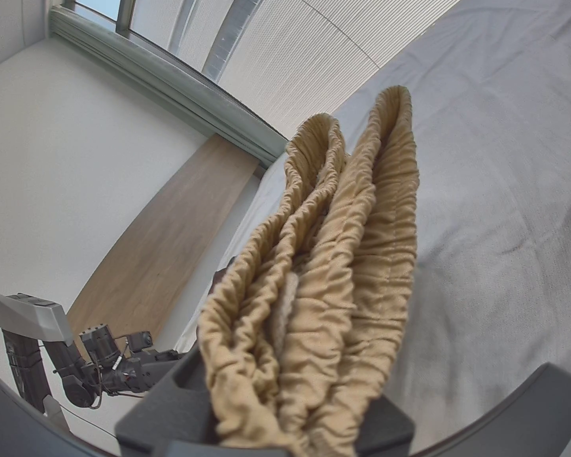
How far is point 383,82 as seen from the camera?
605 mm

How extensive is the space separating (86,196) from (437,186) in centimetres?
132.2

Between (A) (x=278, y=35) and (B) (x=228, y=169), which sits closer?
(A) (x=278, y=35)

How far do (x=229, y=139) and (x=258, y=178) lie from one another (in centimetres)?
33.9

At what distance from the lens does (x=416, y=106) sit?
380 millimetres

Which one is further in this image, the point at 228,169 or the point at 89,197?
the point at 228,169

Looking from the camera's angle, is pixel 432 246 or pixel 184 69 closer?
pixel 432 246

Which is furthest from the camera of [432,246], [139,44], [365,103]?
[139,44]

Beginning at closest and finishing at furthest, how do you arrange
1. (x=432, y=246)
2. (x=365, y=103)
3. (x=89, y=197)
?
1. (x=432, y=246)
2. (x=365, y=103)
3. (x=89, y=197)

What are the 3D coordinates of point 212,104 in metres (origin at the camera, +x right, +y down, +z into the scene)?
(-0.444, -0.768, 1.088)

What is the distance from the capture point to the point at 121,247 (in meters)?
0.784

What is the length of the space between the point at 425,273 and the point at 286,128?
1262mm

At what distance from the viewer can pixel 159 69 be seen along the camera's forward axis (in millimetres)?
916

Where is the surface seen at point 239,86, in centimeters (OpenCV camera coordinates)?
(-27.7, -89.4, 109.2)

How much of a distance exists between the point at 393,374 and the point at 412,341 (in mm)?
40

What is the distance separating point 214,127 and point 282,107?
483mm

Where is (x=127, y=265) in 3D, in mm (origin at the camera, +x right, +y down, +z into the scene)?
(-715, 188, 774)

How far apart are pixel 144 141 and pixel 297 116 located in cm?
98.8

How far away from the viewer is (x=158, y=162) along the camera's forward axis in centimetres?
104.9

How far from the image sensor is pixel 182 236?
0.967 meters

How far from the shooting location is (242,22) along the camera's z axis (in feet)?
2.564

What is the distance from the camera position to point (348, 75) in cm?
90.1

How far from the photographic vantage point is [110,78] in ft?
3.176
